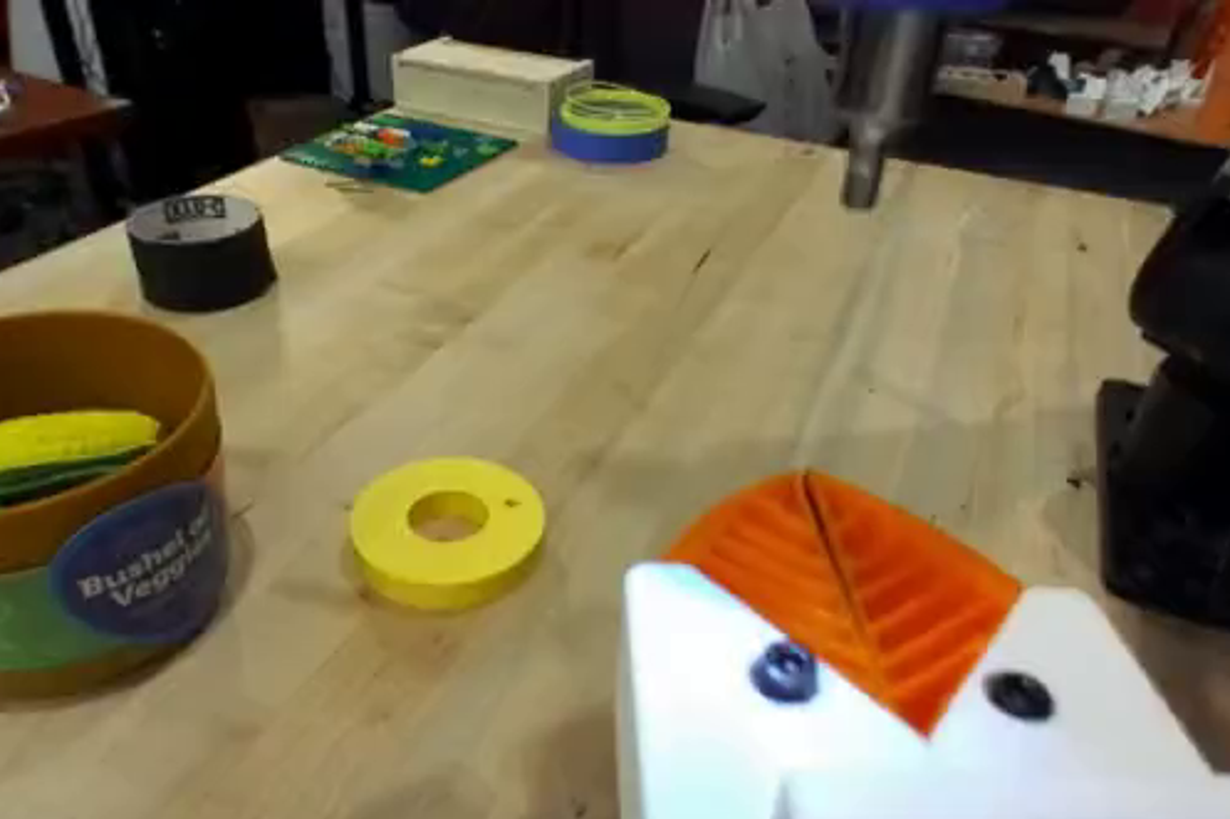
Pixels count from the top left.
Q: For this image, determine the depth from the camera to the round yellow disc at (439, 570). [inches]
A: Its depth is about 15.1 inches.
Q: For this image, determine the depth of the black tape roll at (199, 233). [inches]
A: Its depth is about 23.1 inches.
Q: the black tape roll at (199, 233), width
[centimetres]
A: Best guess: 8.1 centimetres.
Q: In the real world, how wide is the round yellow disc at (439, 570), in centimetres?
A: I'd estimate 8.3 centimetres.
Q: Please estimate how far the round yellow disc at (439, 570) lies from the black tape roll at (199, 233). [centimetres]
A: Somewhere around 33.8 centimetres.
